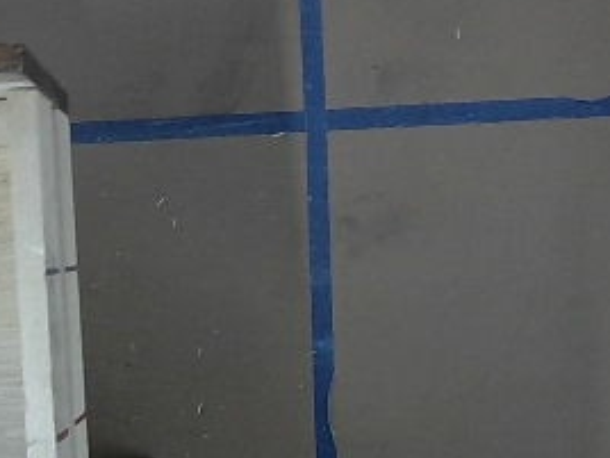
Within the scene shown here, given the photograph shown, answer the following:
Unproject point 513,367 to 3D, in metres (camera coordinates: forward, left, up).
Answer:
(0.500, -0.098, -0.065)

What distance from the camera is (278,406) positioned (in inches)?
19.45

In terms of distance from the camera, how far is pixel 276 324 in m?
0.492

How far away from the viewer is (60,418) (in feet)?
1.066

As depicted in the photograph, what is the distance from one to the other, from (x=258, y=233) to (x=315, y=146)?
1.87 inches

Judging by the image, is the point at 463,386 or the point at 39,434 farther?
the point at 463,386

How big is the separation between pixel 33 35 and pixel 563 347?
0.931 feet

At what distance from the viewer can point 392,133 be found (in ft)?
1.606

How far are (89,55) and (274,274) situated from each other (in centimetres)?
13.0

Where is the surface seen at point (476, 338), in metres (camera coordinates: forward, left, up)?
(0.498, -0.080, -0.051)

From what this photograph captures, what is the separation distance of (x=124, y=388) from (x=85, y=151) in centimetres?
11.1

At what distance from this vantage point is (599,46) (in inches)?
19.42

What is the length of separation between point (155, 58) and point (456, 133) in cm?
14.1

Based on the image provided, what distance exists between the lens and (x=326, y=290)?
49.2cm

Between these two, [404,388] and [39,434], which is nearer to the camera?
[39,434]

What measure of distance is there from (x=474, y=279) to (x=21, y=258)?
243 mm

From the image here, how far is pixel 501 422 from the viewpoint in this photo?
0.501 metres

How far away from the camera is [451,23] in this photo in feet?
1.602

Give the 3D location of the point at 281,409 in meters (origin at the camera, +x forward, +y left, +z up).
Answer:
(0.494, 0.011, -0.085)

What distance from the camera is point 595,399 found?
1.652 ft
